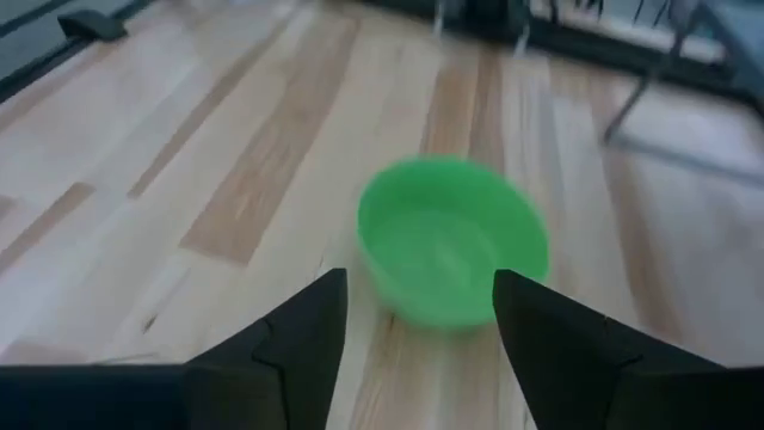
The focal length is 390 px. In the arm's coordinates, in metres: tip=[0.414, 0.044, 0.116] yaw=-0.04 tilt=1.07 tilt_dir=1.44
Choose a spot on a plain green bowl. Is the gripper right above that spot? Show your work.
Plain green bowl: pixel (451, 227)
Where the gripper would land: (365, 407)
Gap right in the picture ≈ 0.059 m
Gap up in the picture ≈ 0.124 m
Picture right, in the arm's axes = (cos(yaw), sin(yaw)) = (cos(-0.04), sin(-0.04)) = (0.999, -0.040)
Picture up, in the arm's axes = (-sin(yaw), cos(yaw)) = (0.040, 0.999)
Move = gap right × picture right + gap up × picture up = 0.059 × (0.999, -0.040) + 0.124 × (0.040, 0.999) = (0.064, 0.122) m
Target = tip + move = (0.414, 0.044) + (0.064, 0.122) = (0.478, 0.166) m
Length of the move = √(0.064² + 0.122²) = 0.138 m
Lined up (within 0.02 m)? 0.138 ≥ 0.02, so no
